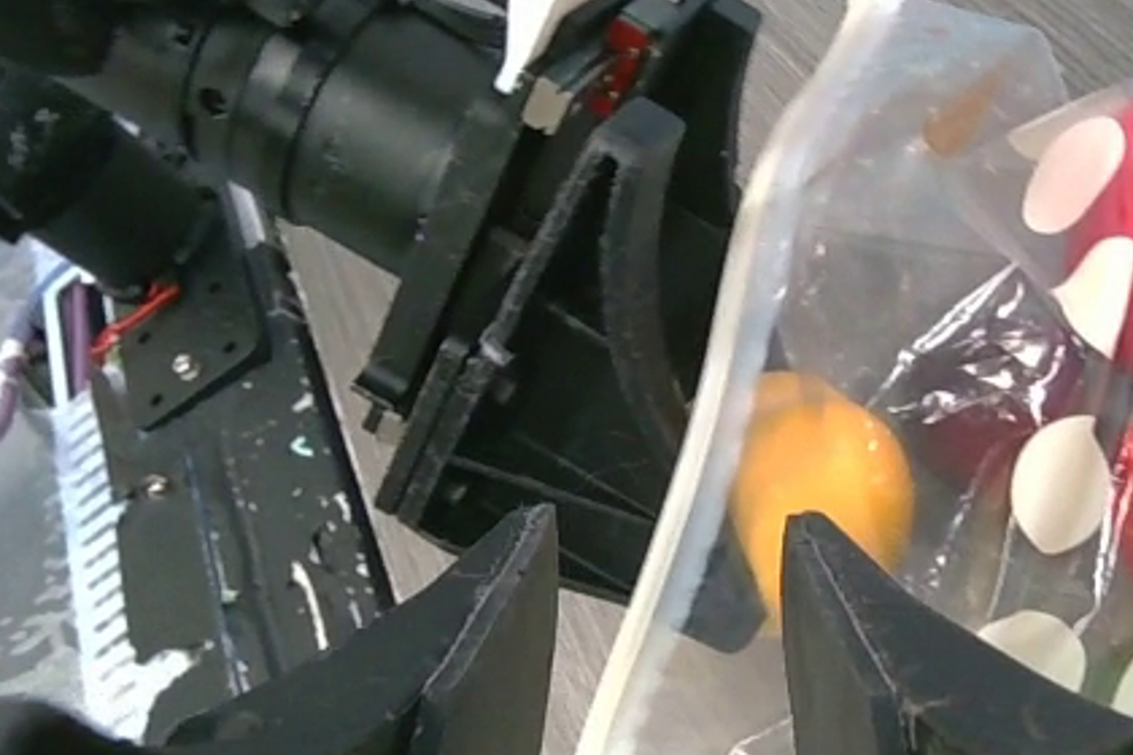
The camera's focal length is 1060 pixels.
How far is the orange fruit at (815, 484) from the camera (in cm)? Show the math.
True size ≈ 4.0 cm
Endpoints: (736, 515), (902, 452)
Size in pixels = sqrt((902 - 736)^2 + (515 - 452)^2) = 178 px
Depth = focal length * true size / size in pixels = 1060 * 4.0 / 178 = 23.8 cm
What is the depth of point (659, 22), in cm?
21.0
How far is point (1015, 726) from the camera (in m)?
0.07
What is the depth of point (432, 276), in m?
0.20
